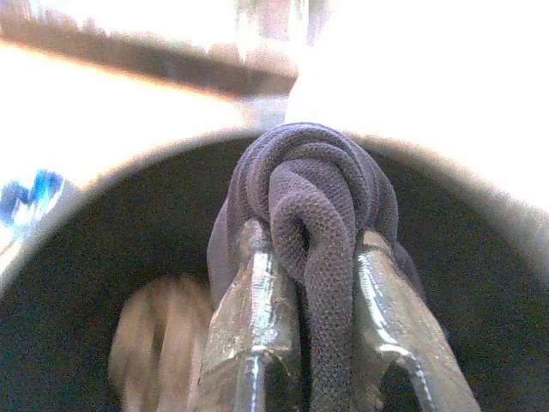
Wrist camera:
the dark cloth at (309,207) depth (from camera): 2.6 inches
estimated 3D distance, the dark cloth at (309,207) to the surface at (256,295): 0.7 inches
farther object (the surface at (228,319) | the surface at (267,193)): The surface at (267,193)
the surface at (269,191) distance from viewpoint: 3.2 inches
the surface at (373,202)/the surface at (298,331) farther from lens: The surface at (373,202)
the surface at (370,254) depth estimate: 2.8 inches
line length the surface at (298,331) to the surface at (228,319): 0.5 inches
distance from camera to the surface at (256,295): 2.5 inches
